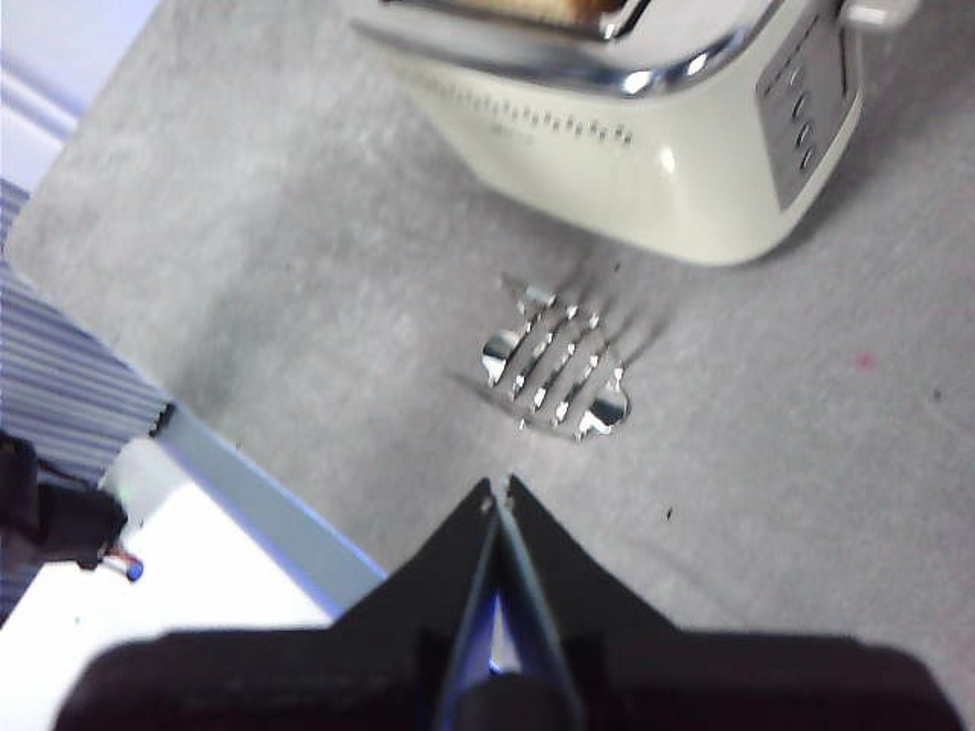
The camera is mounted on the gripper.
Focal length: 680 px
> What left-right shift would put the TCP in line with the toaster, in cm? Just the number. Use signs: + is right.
7.4
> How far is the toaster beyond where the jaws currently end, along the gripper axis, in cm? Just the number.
19.9
